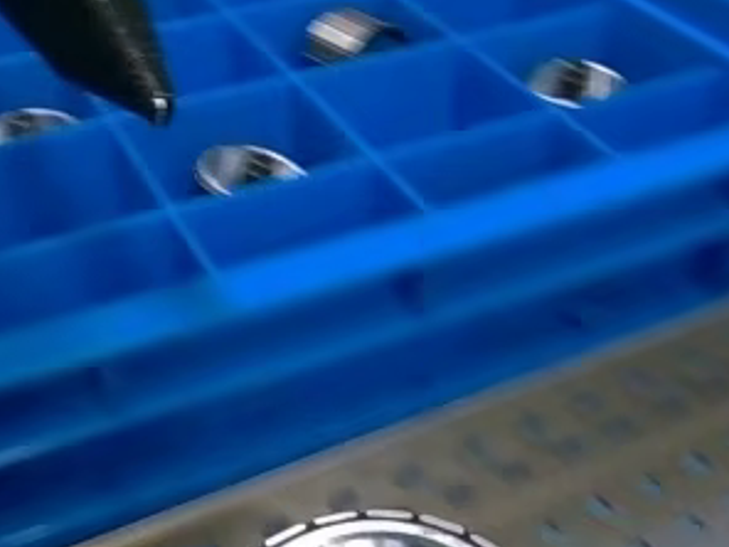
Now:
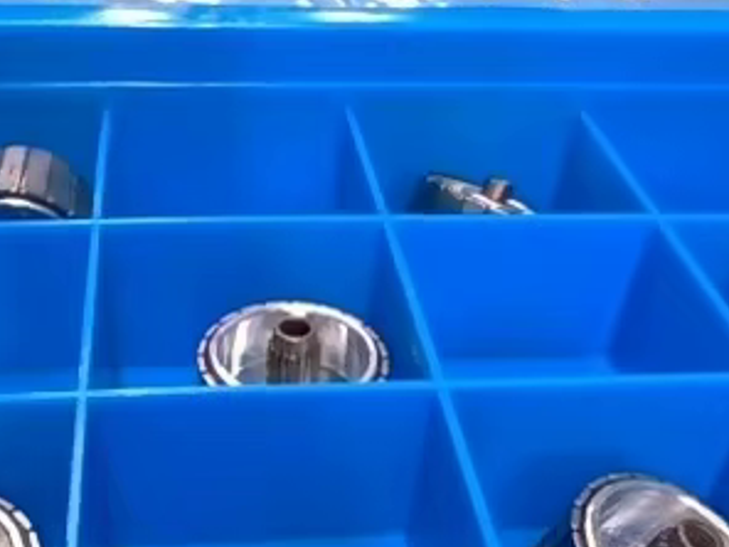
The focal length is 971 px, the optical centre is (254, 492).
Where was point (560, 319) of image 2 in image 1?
[190, 90]
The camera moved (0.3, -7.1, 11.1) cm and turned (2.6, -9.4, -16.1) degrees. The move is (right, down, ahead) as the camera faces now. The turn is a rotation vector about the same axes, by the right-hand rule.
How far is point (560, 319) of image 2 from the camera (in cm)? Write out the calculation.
Match in image 1: (190, 90)
Lens distortion: small
With the camera's turn undone = (190, 90) rotated by (-2.6, 9.4, 16.1) degrees = (455, 156)
Shift in y = 156 - 319 = -163 px
Pixels from centre = 156 - 492 = -336 px
Depth = (focal length * move down - pixels from centre * move ahead) / shift = (971 * (-7.1) - (-336) * 11.1) / (-163) = (-6894.1 - (-3729.6)) / (-163) = -3164.5 / (-163) = 19.4 cm
